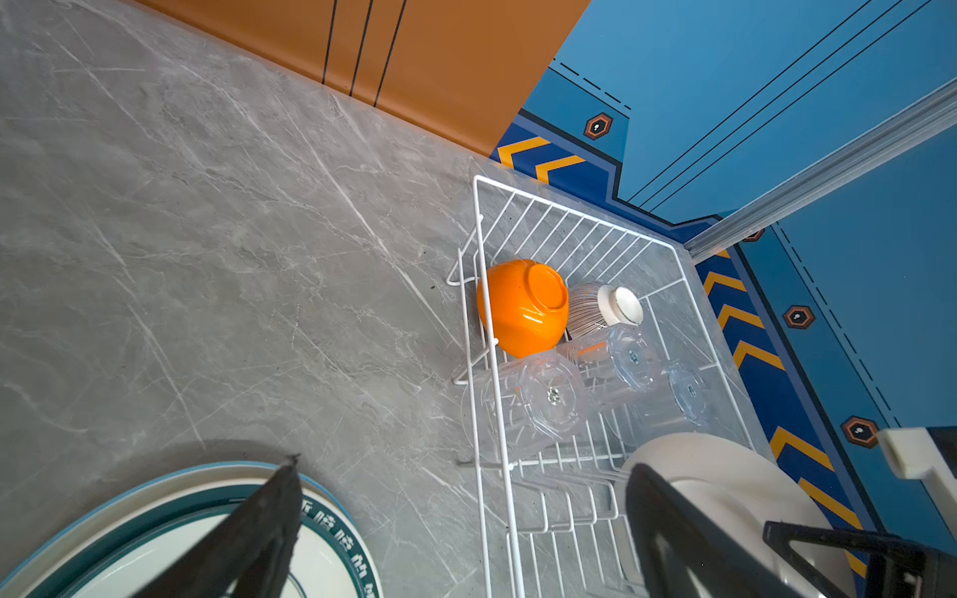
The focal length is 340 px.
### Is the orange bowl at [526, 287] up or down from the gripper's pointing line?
down

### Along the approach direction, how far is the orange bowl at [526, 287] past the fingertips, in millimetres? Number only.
254

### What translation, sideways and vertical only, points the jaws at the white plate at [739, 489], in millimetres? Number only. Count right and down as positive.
+246, +192

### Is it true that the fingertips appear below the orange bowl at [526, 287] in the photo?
yes

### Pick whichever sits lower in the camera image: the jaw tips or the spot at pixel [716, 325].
the jaw tips

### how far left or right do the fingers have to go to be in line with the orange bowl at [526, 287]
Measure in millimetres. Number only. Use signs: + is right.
+66

